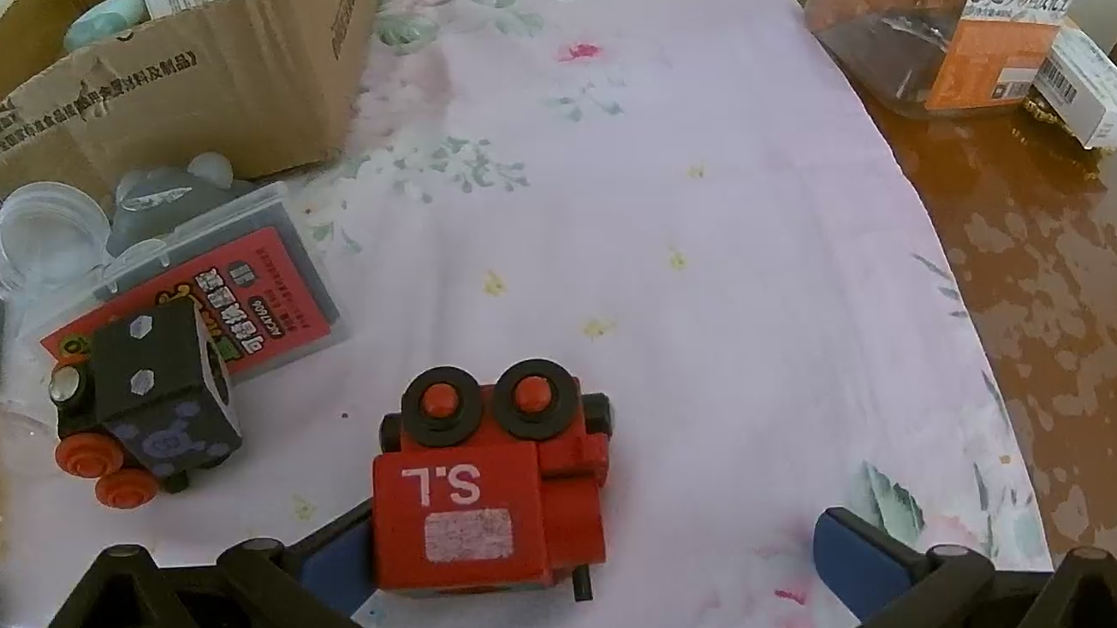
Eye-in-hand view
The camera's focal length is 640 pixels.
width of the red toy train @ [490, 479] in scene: 4.7cm
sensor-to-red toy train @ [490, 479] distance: 12.1cm
